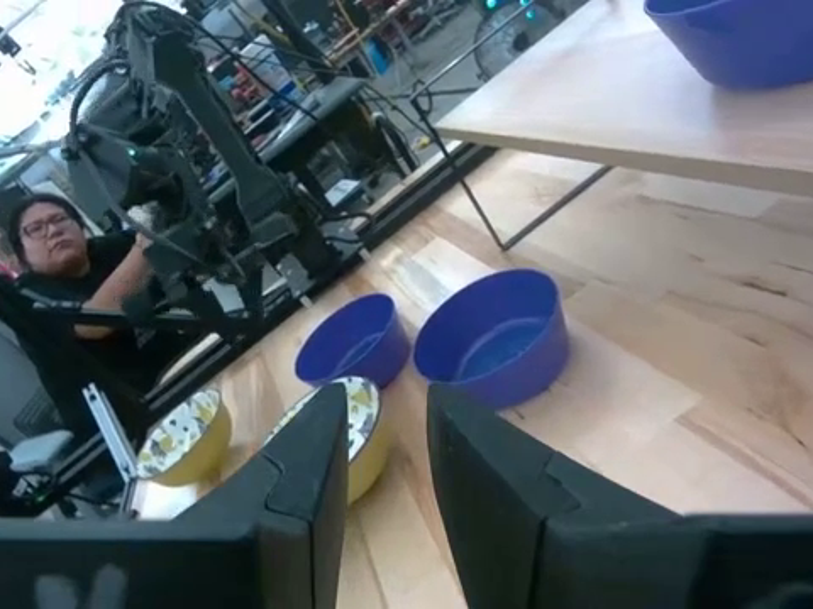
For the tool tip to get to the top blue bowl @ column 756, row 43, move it 14.0 cm right, 7.7 cm up and 11.9 cm forward.
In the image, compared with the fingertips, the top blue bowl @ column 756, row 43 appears higher.
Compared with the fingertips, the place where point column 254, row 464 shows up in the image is lower.
